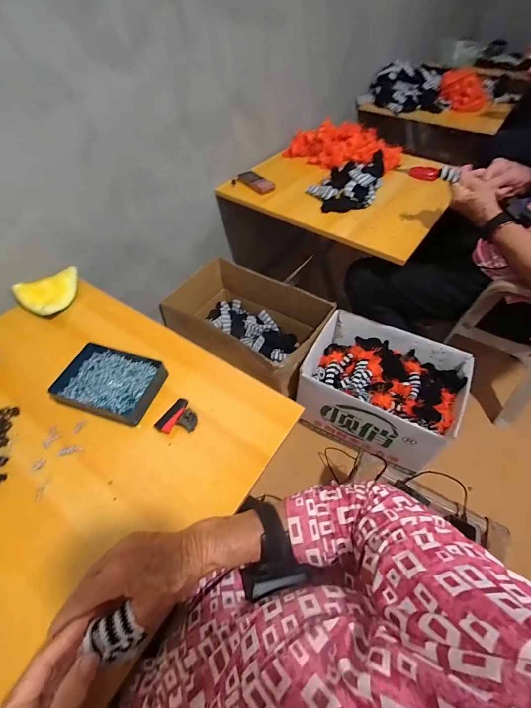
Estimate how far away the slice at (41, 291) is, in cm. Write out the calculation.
Edges: (14, 297), (78, 276)
Real span ≈ 13.3 cm
Apparent span = √((78 - 14)² + (297 - 276)²) = 67 px
Focal length ≈ 320 px
Depth = focal length × real span / apparent span = 320 × 13.3 / 67 = 63.5 cm
